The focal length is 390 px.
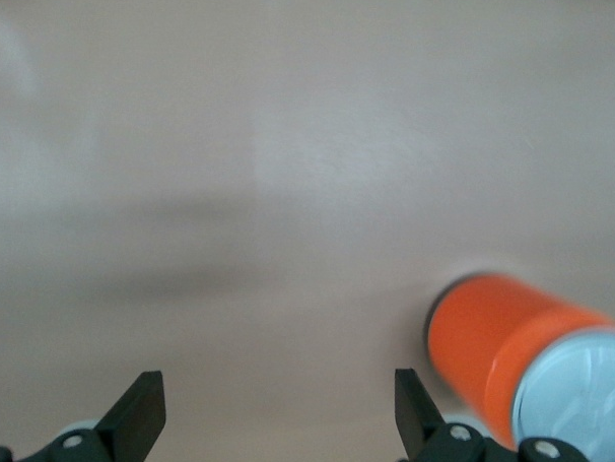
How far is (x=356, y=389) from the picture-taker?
58.4cm

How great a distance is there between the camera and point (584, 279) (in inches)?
23.11

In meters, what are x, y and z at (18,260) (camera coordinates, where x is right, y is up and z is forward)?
(-0.384, -0.039, 0.515)

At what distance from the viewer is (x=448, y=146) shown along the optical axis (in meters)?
0.542

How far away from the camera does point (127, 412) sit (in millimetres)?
119

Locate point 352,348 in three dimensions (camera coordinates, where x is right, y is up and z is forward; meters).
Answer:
(0.066, -0.172, 0.574)

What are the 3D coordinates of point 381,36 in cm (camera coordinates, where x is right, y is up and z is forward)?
(9.6, 25.6, 51.3)

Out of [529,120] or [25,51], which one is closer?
[25,51]

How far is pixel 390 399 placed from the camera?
590mm

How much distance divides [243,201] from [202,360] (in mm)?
235

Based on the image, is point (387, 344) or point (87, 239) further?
point (387, 344)

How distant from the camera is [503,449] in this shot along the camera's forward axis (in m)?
0.105

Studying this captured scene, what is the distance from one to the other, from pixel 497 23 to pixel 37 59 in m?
0.596

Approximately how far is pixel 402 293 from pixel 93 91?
493 mm

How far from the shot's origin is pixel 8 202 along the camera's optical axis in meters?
0.504

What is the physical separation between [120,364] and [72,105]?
35.3 centimetres

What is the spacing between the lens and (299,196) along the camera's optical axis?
1.755 ft

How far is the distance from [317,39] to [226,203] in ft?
0.803

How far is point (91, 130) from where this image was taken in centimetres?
50.0

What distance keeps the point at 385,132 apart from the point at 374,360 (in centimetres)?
32.9
